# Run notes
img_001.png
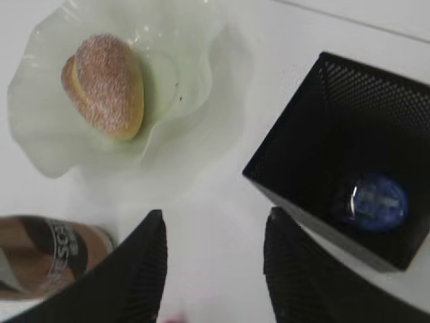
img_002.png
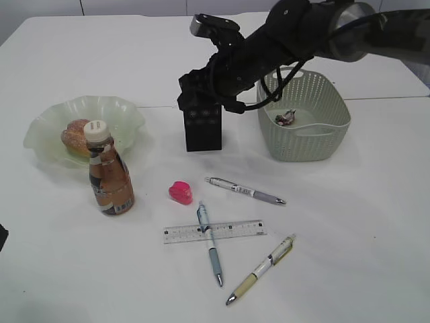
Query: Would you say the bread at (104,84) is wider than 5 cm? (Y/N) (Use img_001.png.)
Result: Y
